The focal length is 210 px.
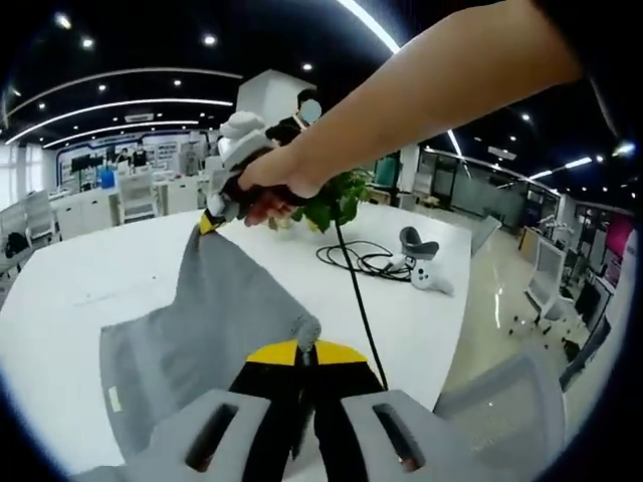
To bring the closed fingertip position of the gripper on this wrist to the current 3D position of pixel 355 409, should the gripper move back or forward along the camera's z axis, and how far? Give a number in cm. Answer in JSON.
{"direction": "back", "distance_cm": 7.1}

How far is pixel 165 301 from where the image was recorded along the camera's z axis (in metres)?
0.35

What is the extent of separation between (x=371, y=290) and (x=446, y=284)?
0.720ft

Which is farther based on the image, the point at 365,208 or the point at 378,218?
the point at 365,208

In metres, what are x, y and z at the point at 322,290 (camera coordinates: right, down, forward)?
(0.018, 0.103, 0.481)

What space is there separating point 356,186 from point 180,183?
2389 mm

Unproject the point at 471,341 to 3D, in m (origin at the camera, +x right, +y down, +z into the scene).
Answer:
(1.383, 0.848, 1.351)

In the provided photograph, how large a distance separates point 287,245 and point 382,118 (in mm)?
576

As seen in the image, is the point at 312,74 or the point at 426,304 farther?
the point at 312,74

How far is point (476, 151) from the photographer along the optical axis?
4421 millimetres

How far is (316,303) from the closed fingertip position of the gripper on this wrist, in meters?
0.32

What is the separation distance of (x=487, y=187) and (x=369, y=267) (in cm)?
655.1

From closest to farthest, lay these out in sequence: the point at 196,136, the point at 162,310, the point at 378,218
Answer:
the point at 162,310
the point at 378,218
the point at 196,136

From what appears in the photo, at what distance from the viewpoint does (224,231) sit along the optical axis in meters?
0.76

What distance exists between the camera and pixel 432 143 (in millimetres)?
5258

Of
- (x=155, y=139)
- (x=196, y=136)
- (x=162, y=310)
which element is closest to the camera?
(x=162, y=310)

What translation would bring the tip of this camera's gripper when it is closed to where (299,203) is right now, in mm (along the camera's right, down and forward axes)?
(-17, -107, 162)

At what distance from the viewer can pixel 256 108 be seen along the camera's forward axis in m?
2.92

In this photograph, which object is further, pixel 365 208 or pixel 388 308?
pixel 365 208

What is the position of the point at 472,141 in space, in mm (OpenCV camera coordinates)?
(4591, -3022, 4348)

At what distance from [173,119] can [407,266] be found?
697.9cm

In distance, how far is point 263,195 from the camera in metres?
0.29

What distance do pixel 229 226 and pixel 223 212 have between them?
58.7 centimetres

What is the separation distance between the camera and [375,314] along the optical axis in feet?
1.36

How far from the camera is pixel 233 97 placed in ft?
13.49

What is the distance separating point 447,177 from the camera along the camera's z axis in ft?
17.69

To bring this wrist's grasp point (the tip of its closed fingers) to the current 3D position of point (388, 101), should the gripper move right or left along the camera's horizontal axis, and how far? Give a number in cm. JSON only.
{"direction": "right", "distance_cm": 6.5}
